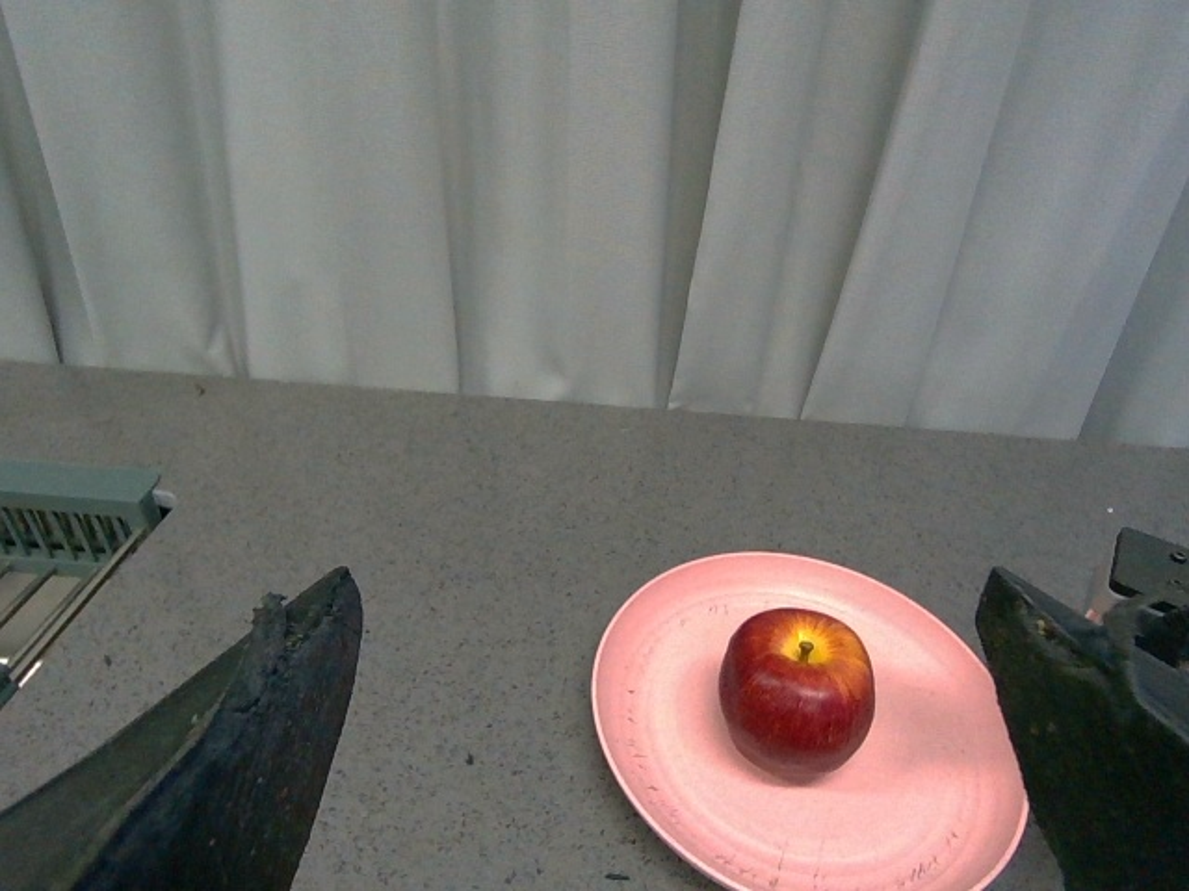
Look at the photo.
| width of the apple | 74 mm |
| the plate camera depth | 396 mm |
